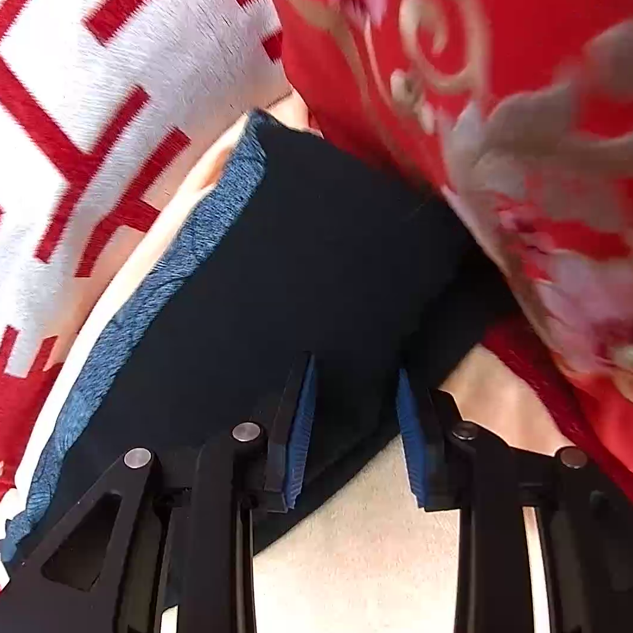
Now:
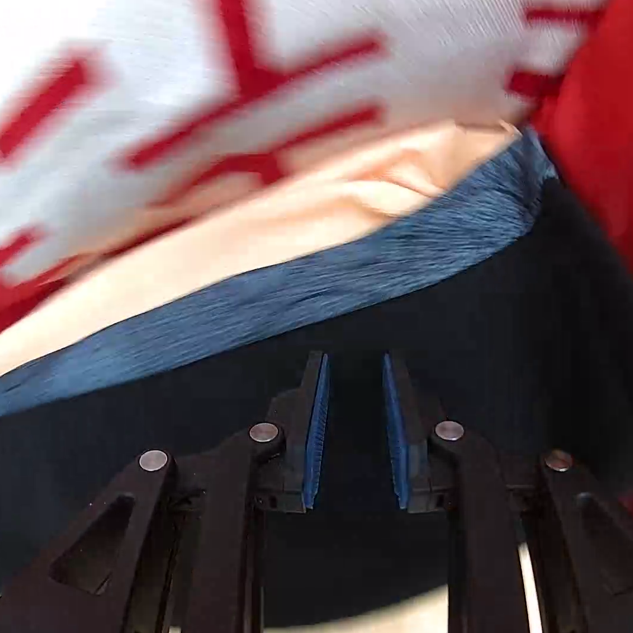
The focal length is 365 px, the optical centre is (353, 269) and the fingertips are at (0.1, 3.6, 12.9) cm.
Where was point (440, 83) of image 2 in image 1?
[212, 88]
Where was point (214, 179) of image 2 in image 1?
[105, 241]
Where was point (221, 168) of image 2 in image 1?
[103, 231]
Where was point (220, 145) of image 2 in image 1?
[90, 216]
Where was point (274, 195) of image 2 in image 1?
[155, 228]
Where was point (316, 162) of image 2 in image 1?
[171, 193]
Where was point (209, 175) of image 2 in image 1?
[100, 240]
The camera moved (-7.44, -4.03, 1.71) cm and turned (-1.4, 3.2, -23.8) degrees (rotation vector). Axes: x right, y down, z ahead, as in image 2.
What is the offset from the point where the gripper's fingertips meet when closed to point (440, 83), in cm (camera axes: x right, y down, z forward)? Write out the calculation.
Same point in image 1: (212, 88)
Lens distortion: too large to triangulate
Depth: about 13.9 cm
Right of the camera: about 3.8 cm
Down from the camera: about -8.0 cm
From the fingertips = (right, down, depth) - fingertips = (3.8, -8.0, 13.9) - (0.1, 3.6, 12.9) = (3.7, -11.6, 1.0) cm
Would the fingertips close on that exact spot? no
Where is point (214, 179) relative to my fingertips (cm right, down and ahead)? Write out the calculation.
Same point in image 1: (105, 241)
Lens distortion: too large to triangulate
Depth: about 15.2 cm
Right of the camera: about -6.3 cm
Down from the camera: about -4.0 cm
From the fingertips = (right, down, depth) - fingertips = (-6.3, -4.0, 15.2) - (0.1, 3.6, 12.9) = (-6.4, -7.6, 2.3) cm
Would the fingertips close on that exact spot? no
